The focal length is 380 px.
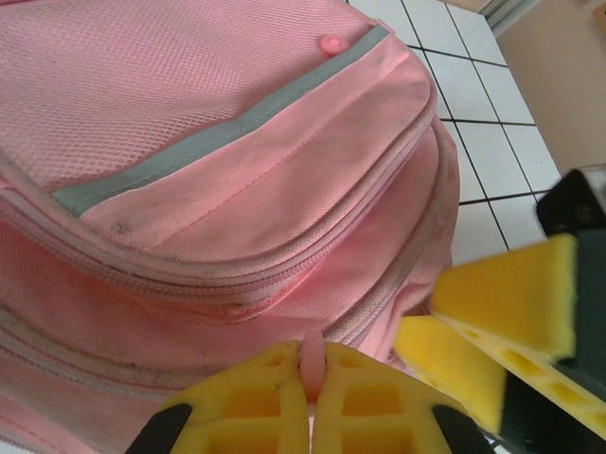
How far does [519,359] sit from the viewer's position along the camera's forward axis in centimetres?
10.4

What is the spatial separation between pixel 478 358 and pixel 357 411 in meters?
0.131

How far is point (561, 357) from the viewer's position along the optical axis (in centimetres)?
8.6

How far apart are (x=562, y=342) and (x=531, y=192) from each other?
442 millimetres

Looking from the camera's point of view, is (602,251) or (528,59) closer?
(602,251)

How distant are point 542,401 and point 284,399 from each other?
0.157 m

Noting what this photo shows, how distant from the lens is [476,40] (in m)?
0.536

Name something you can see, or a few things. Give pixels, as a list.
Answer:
- grey strip (219, 132)

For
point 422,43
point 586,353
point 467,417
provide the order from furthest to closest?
1. point 422,43
2. point 586,353
3. point 467,417

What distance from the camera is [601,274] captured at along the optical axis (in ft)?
0.306

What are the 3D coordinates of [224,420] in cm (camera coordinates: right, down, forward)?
(-1.2, 3.1, 6.0)

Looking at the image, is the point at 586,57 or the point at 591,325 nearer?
the point at 591,325

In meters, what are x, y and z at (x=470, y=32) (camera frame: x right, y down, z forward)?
(0.243, -0.283, 0.533)

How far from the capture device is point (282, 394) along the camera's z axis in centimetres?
6.9

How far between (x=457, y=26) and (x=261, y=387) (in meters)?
0.593

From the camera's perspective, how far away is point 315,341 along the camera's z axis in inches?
3.45

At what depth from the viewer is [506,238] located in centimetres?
40.1

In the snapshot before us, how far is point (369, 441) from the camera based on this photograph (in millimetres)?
60
